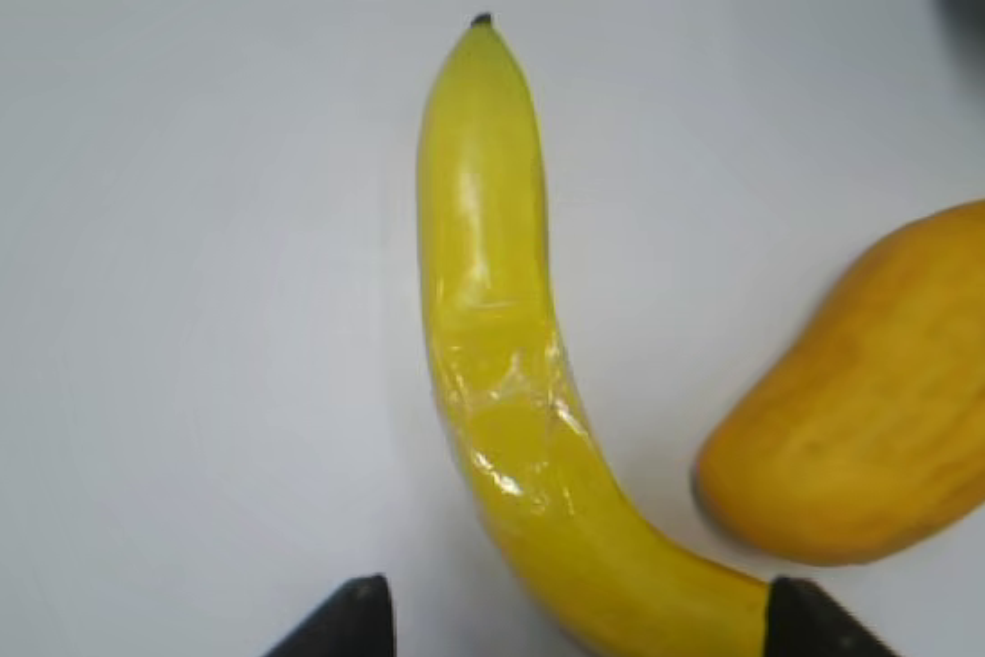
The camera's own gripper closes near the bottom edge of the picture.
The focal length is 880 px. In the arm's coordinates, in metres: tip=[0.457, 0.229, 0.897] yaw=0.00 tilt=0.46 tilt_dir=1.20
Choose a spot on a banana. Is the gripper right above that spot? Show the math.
Banana: at (545, 473)
Where the gripper would land: (491, 548)
Offset right in the picture ≈ 0.013 m
Offset up in the picture ≈ 0.020 m
Picture right, in the arm's axes = (cos(yaw), sin(yaw)) = (cos(0.00), sin(0.00)) = (1.000, 0.000)
Picture up, in the arm's axes = (-sin(yaw), cos(yaw)) = (0.000, 1.000)
Move = offset right · picture right + offset up · picture up = 0.013 · (1.000, 0.000) + 0.020 · (0.000, 1.000) = (0.013, 0.020) m
Goal = tip + move = (0.457, 0.229) + (0.013, 0.020) = (0.470, 0.249) m
Distance to move = √(0.013² + 0.020²) = 0.024 m
Lined up (within 0.02 m)? 0.024 ≥ 0.02, so no
